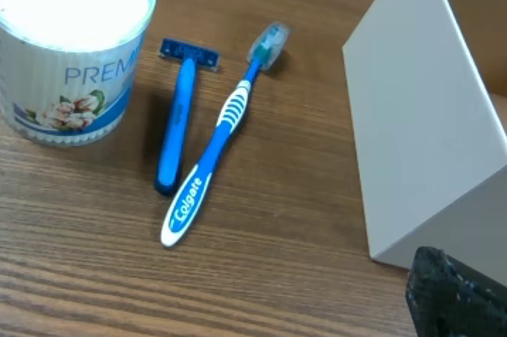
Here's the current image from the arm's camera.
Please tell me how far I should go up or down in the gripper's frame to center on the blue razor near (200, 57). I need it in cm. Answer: 3.6 centimetres down
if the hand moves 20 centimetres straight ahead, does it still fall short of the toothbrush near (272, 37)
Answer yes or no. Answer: yes
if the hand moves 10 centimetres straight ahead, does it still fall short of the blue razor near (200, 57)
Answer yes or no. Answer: yes
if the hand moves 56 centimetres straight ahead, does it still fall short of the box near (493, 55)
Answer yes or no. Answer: no
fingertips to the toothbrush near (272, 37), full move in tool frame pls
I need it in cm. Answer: 5.7 centimetres right; 2.5 centimetres down; 23.9 centimetres forward
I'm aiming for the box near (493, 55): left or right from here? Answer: right
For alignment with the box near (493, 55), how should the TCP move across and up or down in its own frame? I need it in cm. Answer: 23.5 centimetres right; 4.8 centimetres down
